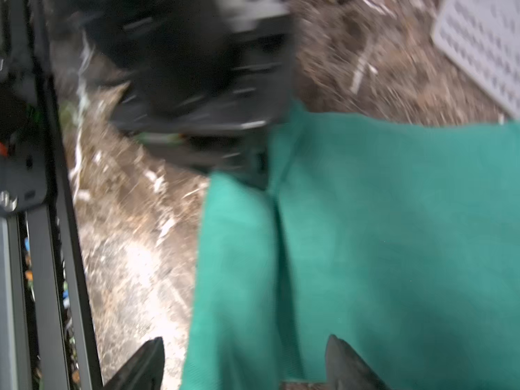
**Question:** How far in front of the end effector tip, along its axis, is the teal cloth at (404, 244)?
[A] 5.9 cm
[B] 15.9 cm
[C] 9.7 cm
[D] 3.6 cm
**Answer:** [C]

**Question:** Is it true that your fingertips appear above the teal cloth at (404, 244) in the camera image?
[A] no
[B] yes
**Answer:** [A]

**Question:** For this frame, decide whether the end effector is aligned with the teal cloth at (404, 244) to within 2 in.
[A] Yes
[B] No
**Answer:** [B]

